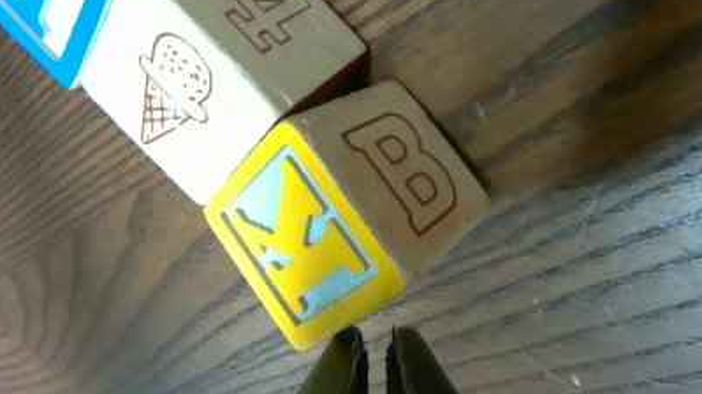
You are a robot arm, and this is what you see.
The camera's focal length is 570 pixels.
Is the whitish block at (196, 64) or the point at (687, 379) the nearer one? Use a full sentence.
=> Of the whitish block at (196, 64) and the point at (687, 379), the lower depth value goes to the whitish block at (196, 64).
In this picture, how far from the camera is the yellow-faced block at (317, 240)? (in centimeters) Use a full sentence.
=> The camera is separated from the yellow-faced block at (317, 240) by 9.3 centimeters.
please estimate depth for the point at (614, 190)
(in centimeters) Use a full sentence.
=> The camera sees the point at (614, 190) at a depth of 9.7 centimeters.
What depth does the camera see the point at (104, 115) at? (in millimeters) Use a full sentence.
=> From the viewpoint of this photo, the point at (104, 115) is 153 millimeters away.
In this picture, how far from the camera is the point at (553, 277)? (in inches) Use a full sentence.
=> The estimated depth of the point at (553, 277) from the camera is 4.4 inches.
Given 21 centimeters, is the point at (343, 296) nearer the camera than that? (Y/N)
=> Y
